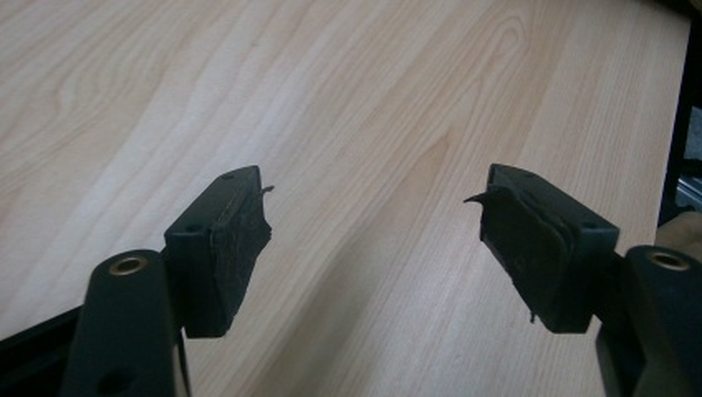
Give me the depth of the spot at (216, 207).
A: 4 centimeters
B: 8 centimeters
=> B
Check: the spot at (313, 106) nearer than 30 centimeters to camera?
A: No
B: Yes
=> B
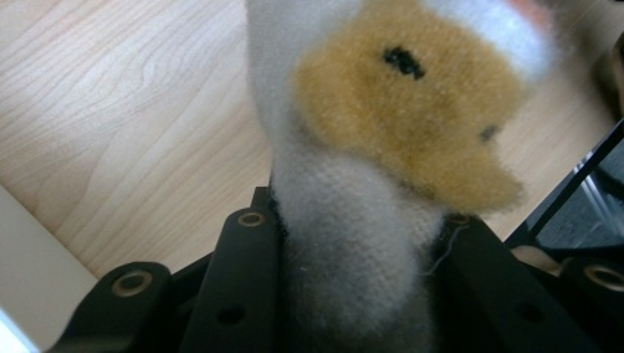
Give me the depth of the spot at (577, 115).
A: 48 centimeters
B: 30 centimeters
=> B
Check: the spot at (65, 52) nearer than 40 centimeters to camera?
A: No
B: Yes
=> B
